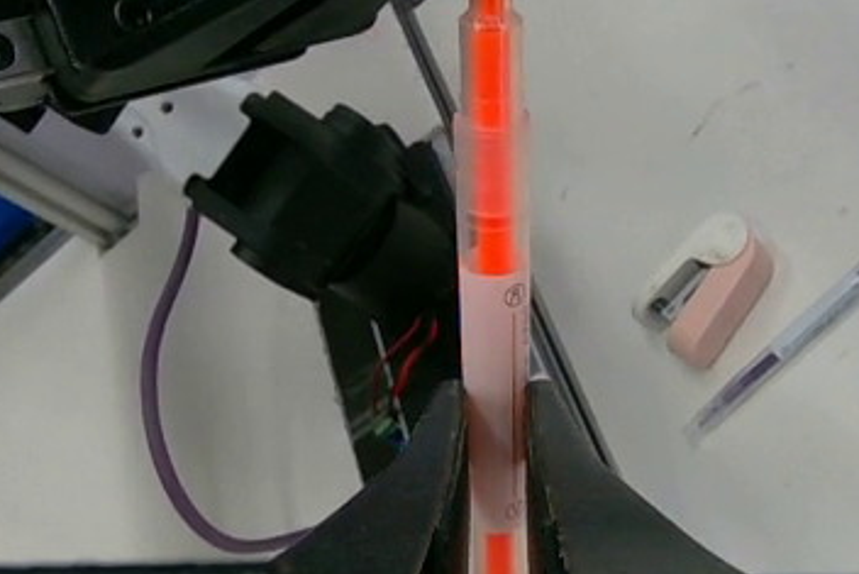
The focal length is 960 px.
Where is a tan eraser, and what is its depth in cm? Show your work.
Pixel: (730, 287)
Endpoints: (683, 358), (760, 245)
Apparent size = sqrt((760 - 683)**2 + (358 - 245)**2) = 137 px
Actual size ~ 6.0 cm
Distance from the camera = focal length * actual size / apparent size = 960 * 6.0 / 137 = 42.0 cm
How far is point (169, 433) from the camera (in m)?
0.630
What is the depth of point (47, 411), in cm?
72.4
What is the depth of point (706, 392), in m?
0.427
